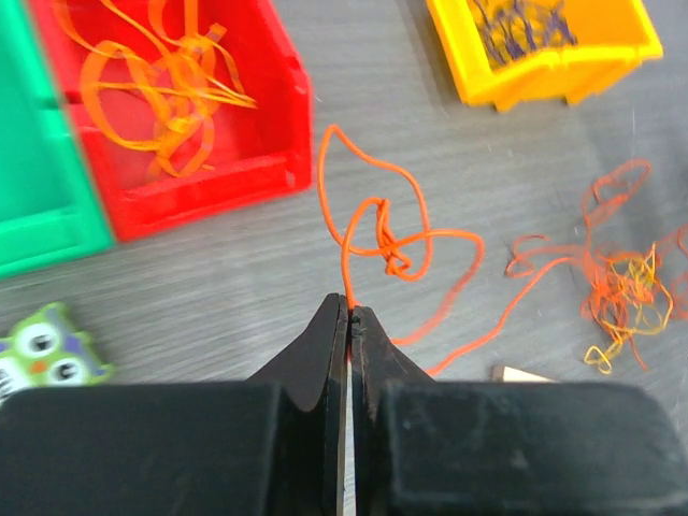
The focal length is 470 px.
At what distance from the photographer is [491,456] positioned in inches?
1.22

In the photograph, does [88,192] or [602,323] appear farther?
[602,323]

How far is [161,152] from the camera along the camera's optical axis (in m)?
0.294

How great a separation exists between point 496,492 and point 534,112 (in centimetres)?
45.7

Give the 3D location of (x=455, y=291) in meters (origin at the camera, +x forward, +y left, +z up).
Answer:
(0.349, -0.084, -0.026)

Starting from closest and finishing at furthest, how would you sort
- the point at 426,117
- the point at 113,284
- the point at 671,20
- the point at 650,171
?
the point at 113,284 < the point at 426,117 < the point at 650,171 < the point at 671,20

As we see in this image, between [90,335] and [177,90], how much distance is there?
0.502ft

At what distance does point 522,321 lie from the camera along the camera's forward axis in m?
0.363

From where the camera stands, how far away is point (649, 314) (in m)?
0.411

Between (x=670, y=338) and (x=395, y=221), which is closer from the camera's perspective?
(x=395, y=221)

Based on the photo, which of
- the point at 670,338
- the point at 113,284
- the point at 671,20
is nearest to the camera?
the point at 113,284

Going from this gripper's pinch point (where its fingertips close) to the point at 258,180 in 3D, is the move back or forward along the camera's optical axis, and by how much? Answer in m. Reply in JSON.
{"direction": "forward", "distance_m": 0.129}

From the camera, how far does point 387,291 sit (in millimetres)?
331

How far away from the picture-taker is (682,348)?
16.29 inches

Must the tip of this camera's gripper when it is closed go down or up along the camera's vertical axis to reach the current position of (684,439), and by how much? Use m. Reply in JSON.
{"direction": "down", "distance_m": 0.138}

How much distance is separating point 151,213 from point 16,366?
3.91 inches

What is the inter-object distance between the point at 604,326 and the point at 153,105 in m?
0.388

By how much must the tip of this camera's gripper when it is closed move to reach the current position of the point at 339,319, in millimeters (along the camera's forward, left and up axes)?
(-26, 3, 2)

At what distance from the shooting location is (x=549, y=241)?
393mm

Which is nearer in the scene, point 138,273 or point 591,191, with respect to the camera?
point 138,273

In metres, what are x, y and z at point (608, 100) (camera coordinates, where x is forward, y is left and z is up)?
(0.468, -0.274, 0.163)

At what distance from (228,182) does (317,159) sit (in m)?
0.089

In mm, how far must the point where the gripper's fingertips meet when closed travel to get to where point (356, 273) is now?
178

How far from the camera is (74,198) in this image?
228mm

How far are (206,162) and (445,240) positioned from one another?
18.3cm

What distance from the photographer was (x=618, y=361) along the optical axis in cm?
38.5

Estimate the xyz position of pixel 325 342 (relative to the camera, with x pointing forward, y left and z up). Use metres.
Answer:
(0.106, 0.004, -0.019)
